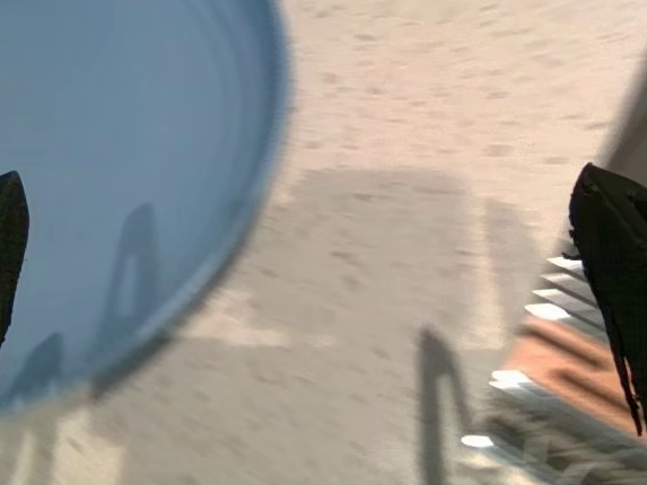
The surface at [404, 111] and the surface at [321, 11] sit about 2 inches from each other.
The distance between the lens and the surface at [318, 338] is 8 inches.
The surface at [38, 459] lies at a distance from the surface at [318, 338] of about 3 inches.
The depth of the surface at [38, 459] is 8 inches.
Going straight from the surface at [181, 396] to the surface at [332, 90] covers 4 inches.
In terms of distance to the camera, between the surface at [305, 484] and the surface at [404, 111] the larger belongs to the surface at [404, 111].
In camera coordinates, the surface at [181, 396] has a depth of 8 inches.
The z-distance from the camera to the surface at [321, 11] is 10 inches.
